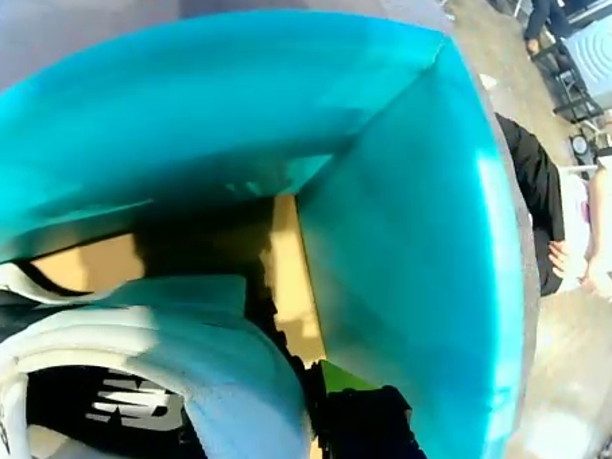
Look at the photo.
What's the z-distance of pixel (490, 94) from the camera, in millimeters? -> That's 1359mm.
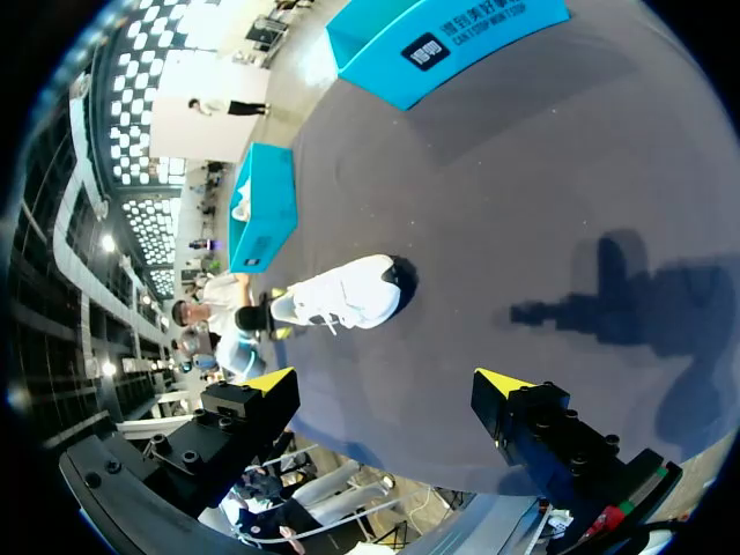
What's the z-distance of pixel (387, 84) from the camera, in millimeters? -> That's 275mm.
